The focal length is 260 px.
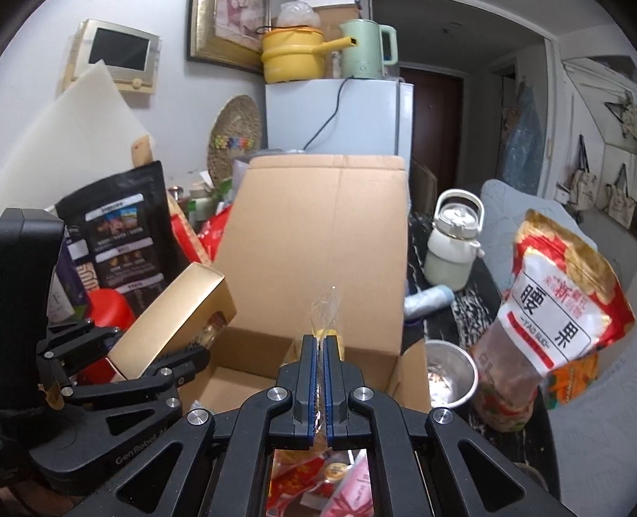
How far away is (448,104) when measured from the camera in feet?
9.089

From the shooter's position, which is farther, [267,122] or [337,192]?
[267,122]

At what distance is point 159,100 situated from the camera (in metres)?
0.434

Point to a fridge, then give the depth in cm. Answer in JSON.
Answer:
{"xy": [340, 116], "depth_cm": 77.0}

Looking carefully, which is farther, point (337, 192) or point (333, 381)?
point (337, 192)

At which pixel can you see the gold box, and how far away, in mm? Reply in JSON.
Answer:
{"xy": [174, 327], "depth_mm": 140}

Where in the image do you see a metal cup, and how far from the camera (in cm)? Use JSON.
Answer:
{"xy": [450, 377], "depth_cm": 28.0}

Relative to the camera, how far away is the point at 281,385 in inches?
3.43

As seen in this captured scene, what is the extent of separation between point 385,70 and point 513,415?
100.5cm

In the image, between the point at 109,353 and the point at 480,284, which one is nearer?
the point at 109,353

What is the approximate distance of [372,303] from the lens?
0.852 feet

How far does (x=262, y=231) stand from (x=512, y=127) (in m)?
2.168

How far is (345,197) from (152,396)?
0.285 metres

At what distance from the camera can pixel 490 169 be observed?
239.5 centimetres

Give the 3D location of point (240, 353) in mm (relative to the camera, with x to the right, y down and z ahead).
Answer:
(-96, 115, 289)

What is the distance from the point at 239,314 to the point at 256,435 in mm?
230

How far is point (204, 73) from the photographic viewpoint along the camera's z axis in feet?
1.798

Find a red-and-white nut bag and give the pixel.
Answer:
(559,323)

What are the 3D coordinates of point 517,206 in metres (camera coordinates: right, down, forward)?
(0.531, -0.149, 0.526)

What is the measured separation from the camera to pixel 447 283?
44.4 cm

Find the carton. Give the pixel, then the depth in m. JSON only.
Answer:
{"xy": [321, 223], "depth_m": 0.303}

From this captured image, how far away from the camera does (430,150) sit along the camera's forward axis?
3173 mm

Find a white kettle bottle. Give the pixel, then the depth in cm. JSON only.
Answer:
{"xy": [450, 248], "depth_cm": 41.5}
